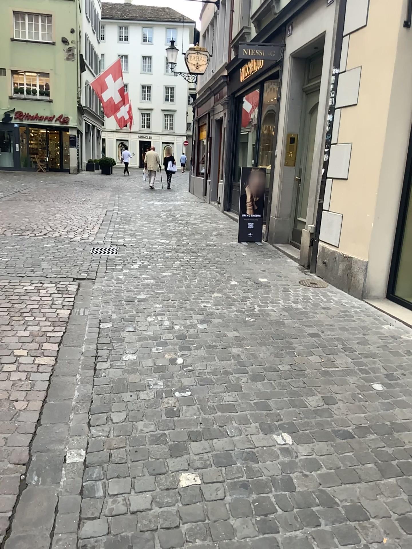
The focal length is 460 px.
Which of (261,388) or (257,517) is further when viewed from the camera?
(261,388)

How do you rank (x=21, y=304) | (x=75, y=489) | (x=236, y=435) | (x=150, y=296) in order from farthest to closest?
(x=150, y=296)
(x=21, y=304)
(x=236, y=435)
(x=75, y=489)

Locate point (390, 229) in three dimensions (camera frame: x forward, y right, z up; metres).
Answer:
(4.47, 1.81, 0.38)

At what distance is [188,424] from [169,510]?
1.99 feet

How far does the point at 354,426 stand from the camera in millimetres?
2432

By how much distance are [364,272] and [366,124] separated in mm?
1472

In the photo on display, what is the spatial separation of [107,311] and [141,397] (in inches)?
58.2

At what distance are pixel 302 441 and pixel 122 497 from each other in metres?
0.93

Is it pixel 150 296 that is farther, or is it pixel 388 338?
pixel 150 296

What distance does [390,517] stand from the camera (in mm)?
1820

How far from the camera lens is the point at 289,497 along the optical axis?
1.90m

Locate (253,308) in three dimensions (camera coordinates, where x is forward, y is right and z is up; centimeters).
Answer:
(421, 44, -37)

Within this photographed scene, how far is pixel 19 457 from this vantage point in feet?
6.78

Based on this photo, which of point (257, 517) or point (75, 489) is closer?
point (257, 517)

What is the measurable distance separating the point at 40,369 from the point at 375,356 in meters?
2.32

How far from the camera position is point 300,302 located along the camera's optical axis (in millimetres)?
4430

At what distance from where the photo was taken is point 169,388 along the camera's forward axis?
2.78 metres

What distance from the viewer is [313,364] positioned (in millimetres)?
3166

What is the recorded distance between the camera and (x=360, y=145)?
4.63m

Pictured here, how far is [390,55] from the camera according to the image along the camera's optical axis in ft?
13.6

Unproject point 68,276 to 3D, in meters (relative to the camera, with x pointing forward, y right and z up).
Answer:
(4.89, -1.46, -0.09)

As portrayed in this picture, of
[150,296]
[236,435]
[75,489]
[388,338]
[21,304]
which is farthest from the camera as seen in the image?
[150,296]

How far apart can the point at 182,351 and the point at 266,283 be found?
1.91m
